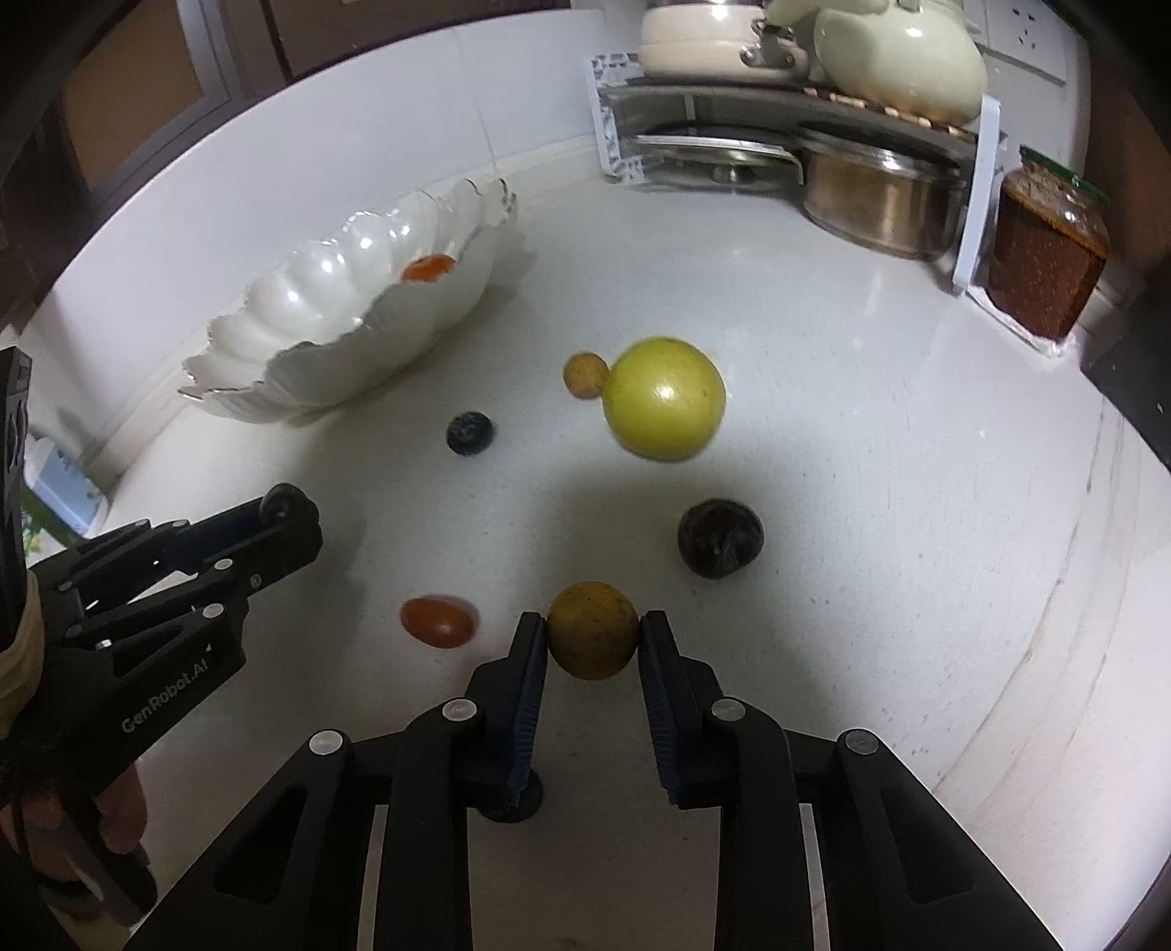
Question: I'm wondering whether the speckled yellow-brown fruit near [591, 628] is less wide than 1 centimeter.
Answer: No.

Question: Of the bowl near [335, 322] and the speckled yellow-brown fruit near [591, 628], which is a longer way from the camera?
Answer: bowl

